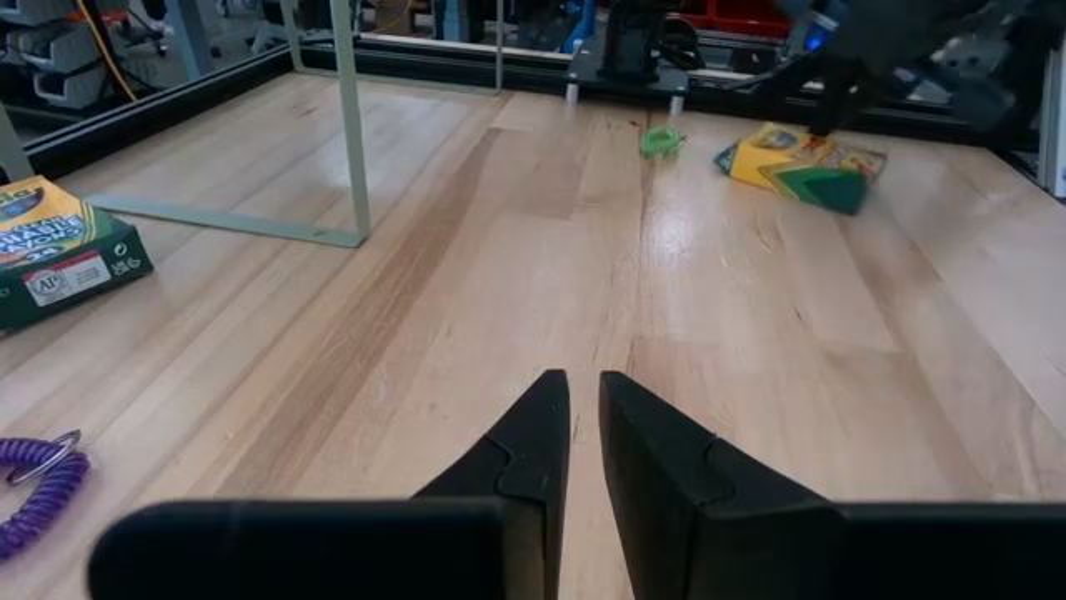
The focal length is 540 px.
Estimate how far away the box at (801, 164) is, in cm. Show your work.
Actual size: about 9.7 cm
Opposite edges: (737, 143), (868, 186)
Size in the image = sqrt((868 - 737)^2 + (186 - 143)^2) = 138 px
Depth = focal length * actual size / size in the image = 540 * 9.7 / 138 = 38.0 cm
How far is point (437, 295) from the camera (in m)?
0.281
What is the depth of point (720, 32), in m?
3.389
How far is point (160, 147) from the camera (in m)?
0.411
